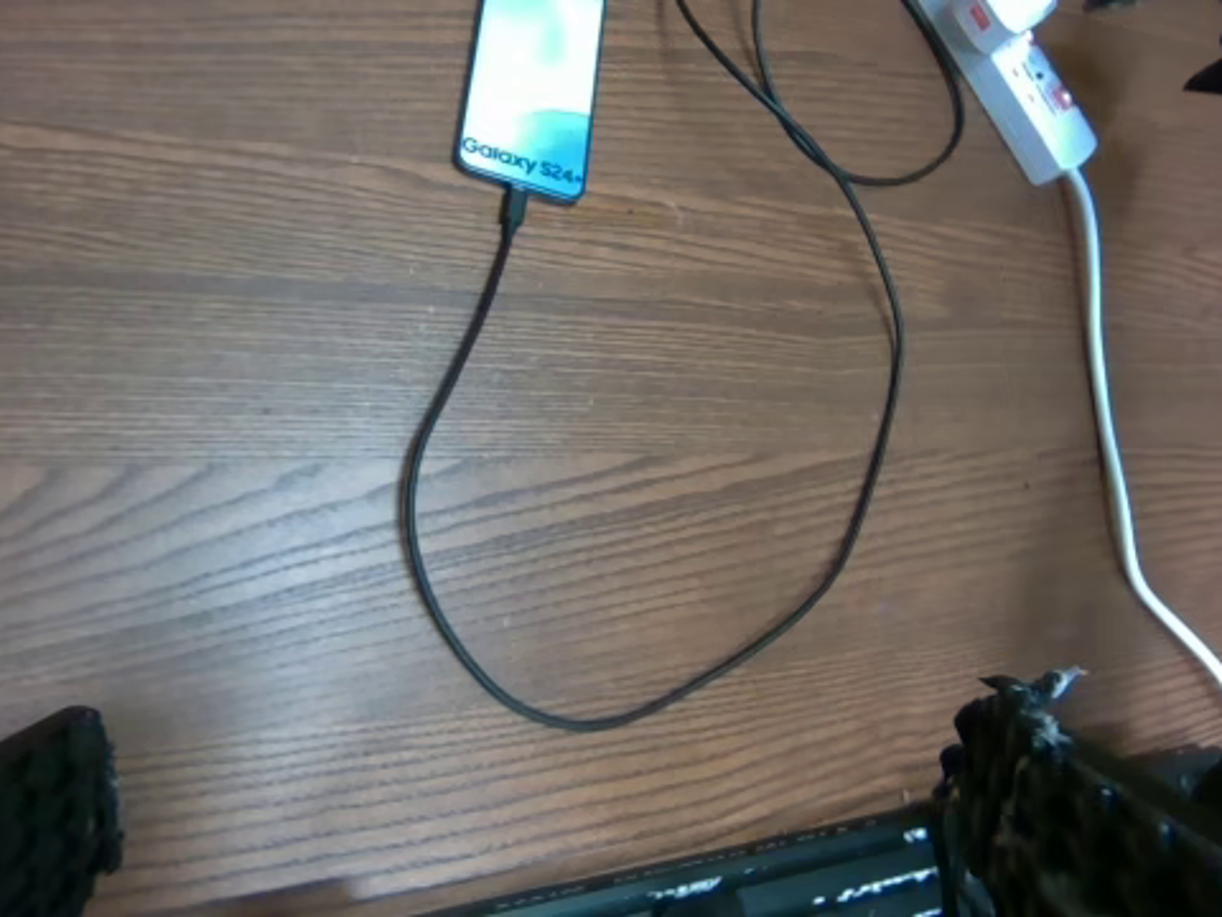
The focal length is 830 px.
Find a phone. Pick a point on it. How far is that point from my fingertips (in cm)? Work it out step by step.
Where the fingertips would meet: at (505, 753), depth ≈ 9.5 cm
Phone: at (538, 54), depth ≈ 47.3 cm
Ahead = object depth - fingertip depth = 47.3 - 9.5 = 37.8 cm
Right of the fingertips ≈ 1.5 cm
Down from the fingertips ≈ -26.7 cm
Total distance = √(ahead² + right² + down²) = √(37.8² + 1.5² + (-26.7)²) = 46.3 cm
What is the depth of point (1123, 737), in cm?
53.1
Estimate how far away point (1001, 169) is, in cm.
60.6
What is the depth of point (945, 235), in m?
0.570
